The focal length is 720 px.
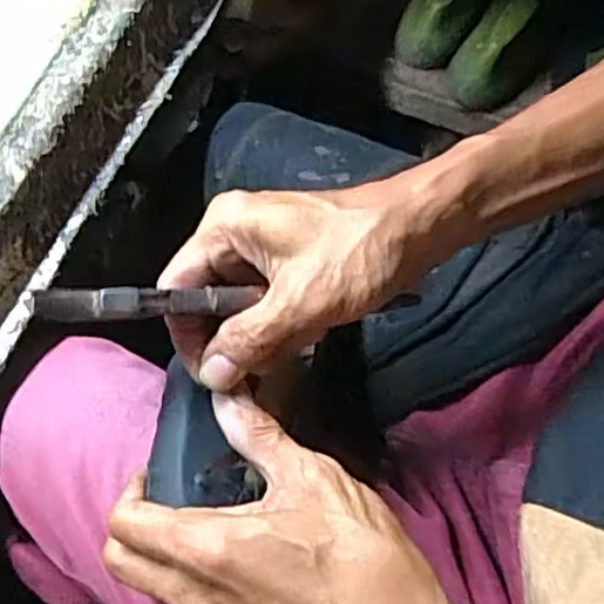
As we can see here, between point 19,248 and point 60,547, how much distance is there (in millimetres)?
183

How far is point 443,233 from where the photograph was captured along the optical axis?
353 mm

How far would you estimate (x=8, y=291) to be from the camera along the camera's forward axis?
0.427 metres

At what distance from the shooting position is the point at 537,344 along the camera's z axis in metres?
0.498

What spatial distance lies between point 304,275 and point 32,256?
205mm

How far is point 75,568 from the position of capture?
42.5cm

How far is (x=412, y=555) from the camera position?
31.6 centimetres

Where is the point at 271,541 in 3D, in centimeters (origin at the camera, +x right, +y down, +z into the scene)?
(-1.6, 9.9, 31.3)

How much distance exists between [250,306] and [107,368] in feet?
0.515

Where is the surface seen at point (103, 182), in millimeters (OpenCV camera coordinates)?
(-136, -81, 469)

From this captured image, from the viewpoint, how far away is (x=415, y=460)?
0.492 metres

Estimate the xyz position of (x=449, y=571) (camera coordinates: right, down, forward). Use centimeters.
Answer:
(7.2, 14.1, 42.1)

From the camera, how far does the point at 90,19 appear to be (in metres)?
0.460

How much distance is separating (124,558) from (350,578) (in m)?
0.108

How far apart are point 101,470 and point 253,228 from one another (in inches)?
6.67

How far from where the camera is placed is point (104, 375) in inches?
17.72

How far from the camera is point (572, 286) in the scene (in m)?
0.506
